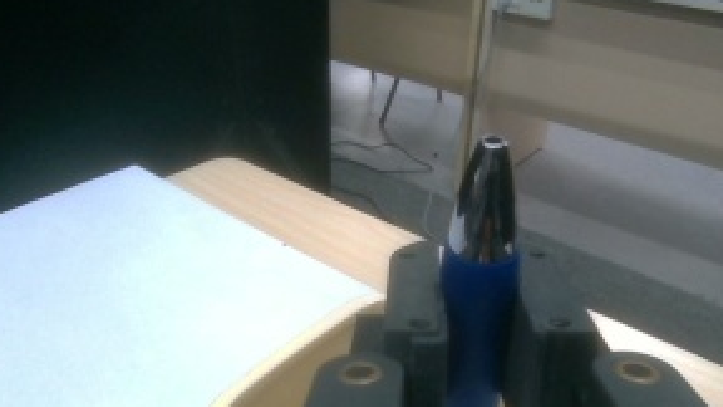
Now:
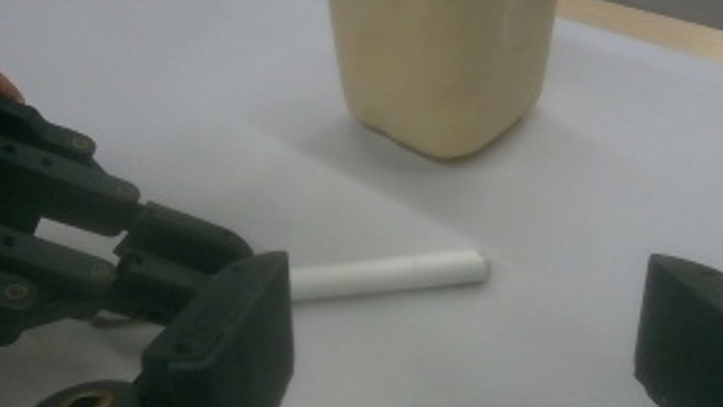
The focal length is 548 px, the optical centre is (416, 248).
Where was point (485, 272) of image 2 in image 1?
out of view
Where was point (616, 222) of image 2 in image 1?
out of view
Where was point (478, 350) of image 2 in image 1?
out of view
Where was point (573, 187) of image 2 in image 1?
out of view
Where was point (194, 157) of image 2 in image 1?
out of view
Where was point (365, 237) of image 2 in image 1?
out of view
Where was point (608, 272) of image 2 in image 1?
out of view
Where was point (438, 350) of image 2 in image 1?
out of view
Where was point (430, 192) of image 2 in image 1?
out of view
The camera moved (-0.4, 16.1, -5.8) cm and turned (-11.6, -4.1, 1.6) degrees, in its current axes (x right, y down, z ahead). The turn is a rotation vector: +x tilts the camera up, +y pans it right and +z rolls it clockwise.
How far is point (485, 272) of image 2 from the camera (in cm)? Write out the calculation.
Same point in image 1: out of view, so can't triangulate
Depth by eye ≈ 21.1 cm
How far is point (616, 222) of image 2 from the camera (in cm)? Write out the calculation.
Same point in image 1: out of view, so can't triangulate
Depth by eye ≈ 23.5 cm
